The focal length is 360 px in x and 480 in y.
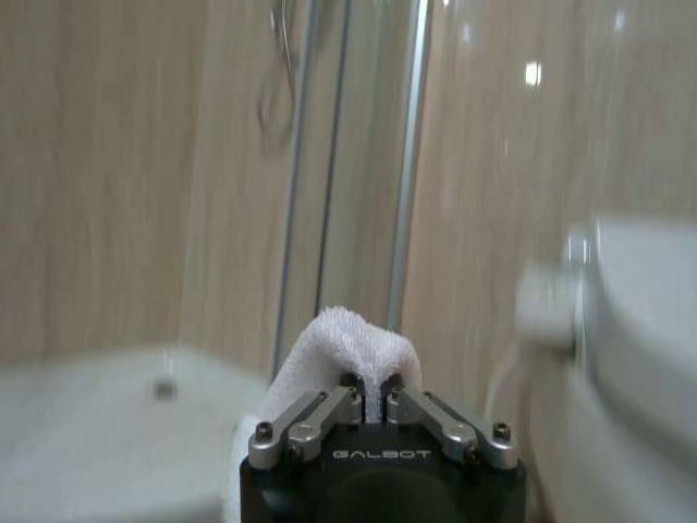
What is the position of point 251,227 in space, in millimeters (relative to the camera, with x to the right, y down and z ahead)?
(-316, -92, 1099)

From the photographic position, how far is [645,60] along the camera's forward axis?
0.666m

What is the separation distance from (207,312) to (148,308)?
0.631 ft

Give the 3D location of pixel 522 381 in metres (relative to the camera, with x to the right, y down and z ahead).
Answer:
(0.366, 0.187, 0.759)

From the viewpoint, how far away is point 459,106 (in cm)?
84.2

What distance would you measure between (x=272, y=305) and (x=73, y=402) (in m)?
0.604

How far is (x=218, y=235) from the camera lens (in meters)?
1.156

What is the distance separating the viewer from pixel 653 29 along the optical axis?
0.661 m

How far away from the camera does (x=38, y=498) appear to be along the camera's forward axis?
2.566 ft

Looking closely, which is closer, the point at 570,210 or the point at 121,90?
the point at 570,210

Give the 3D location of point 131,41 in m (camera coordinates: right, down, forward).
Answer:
(-0.651, -0.494, 1.030)

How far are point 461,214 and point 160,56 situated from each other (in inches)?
39.22

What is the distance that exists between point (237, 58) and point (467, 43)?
28.93 inches

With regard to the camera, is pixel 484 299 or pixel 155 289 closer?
pixel 484 299

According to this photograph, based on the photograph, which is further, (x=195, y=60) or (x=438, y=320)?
(x=195, y=60)

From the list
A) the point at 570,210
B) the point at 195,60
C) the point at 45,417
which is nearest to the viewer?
the point at 570,210

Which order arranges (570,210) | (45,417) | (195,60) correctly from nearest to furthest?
(570,210), (45,417), (195,60)

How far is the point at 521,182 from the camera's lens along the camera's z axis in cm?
77.4

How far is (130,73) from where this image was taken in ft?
3.397

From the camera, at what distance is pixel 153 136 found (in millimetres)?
1112

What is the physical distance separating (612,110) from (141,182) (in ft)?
4.053

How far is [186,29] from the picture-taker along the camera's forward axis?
3.863 ft

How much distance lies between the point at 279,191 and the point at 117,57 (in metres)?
0.535
